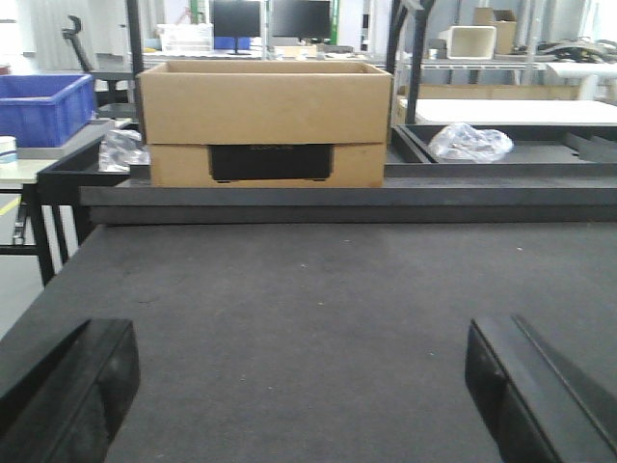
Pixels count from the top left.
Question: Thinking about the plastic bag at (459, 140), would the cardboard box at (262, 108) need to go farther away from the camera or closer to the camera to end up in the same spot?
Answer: farther

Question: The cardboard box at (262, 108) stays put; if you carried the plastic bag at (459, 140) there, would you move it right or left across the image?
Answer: left

